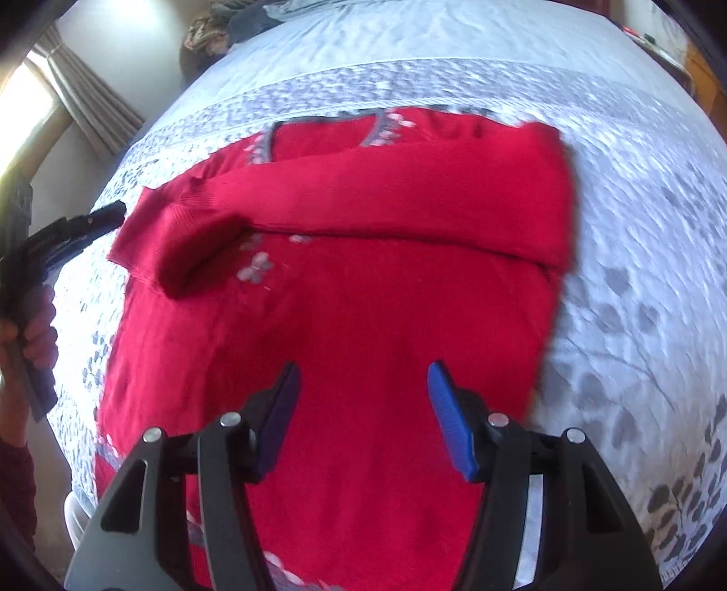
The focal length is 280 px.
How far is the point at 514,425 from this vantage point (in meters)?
0.071

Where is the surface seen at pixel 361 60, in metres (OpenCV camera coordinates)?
(-0.005, -0.422, 0.361)

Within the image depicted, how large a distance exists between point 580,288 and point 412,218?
131 mm

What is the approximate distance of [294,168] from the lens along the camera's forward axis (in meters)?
0.266

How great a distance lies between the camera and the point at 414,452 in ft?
0.446

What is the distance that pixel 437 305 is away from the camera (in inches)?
6.70

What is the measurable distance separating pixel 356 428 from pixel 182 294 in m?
0.205

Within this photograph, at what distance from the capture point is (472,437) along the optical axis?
0.070m

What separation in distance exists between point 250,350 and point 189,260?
0.110 meters

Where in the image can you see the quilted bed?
[635,227]

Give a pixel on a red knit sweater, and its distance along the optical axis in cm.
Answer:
(363, 290), 18.9 cm

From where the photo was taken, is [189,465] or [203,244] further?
[203,244]

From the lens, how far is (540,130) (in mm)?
171

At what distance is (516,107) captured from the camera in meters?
0.227

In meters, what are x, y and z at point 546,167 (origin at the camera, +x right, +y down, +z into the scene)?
(0.143, -0.103, 0.168)

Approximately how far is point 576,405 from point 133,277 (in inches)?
17.68

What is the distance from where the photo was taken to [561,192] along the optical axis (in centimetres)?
16.2

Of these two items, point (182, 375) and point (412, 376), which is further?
point (182, 375)
